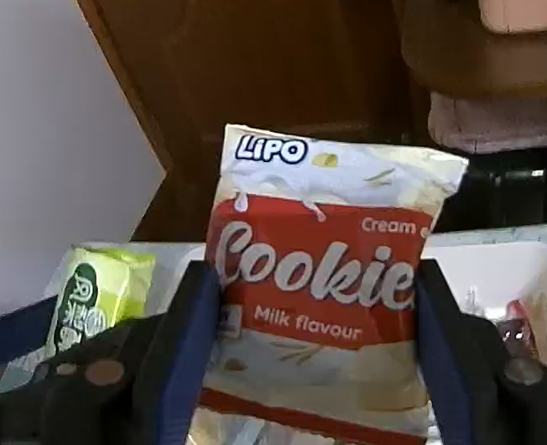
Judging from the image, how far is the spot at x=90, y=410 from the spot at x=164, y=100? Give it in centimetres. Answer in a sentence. The direct distance between the spot at x=90, y=410 and the spot at x=164, y=100 works out to 152.9 centimeters.
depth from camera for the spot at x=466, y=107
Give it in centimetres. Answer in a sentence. The camera sees the spot at x=466, y=107 at a depth of 87.8 centimeters.
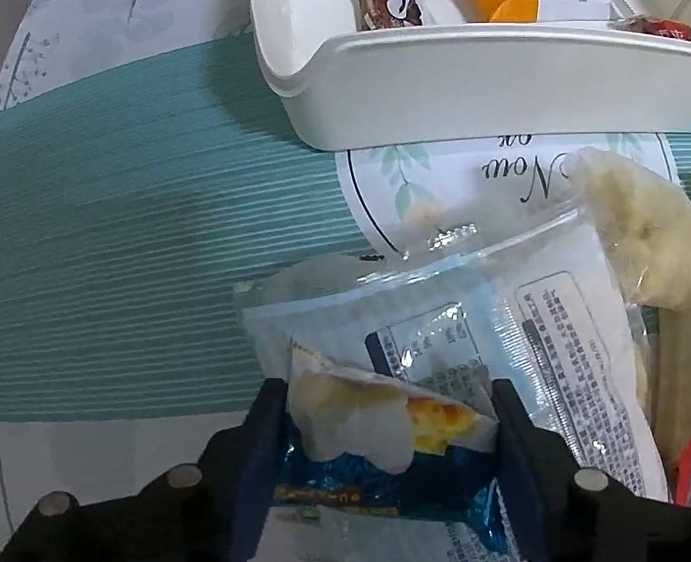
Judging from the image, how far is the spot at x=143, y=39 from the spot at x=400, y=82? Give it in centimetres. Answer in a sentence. The direct distance between the spot at x=143, y=39 and the spot at x=400, y=82 works out to 21.6 centimeters.
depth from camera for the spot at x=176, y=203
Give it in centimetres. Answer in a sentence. The camera sees the spot at x=176, y=203 at a depth of 23.0 centimeters.
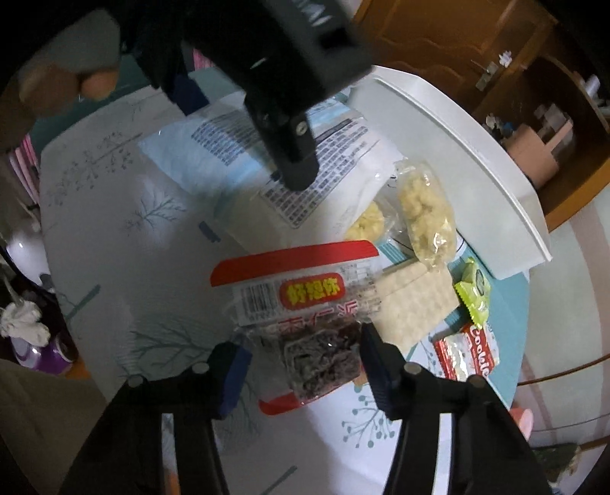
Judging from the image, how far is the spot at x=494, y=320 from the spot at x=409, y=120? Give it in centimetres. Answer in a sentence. The direct distance between the spot at x=494, y=320 and the spot at x=409, y=120 works out to 24.1 centimeters.
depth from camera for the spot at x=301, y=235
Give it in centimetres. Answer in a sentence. The camera sees the spot at x=301, y=235 at a depth of 10.5 centimeters.
